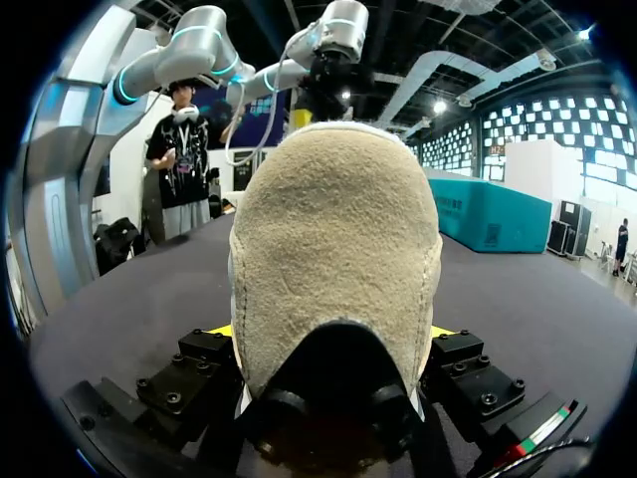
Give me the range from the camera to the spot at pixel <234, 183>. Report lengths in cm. The depth is 430.9 cm.
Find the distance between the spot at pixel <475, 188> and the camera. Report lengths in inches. I'd estimate 13.5 in.
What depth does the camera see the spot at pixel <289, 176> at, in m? About 0.056 m.
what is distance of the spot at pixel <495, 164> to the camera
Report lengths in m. The spot at pixel <495, 164> sits about 4.104 m away.
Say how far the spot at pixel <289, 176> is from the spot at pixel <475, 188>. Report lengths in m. Roughly 0.427 m.
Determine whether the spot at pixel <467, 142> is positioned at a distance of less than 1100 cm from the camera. yes
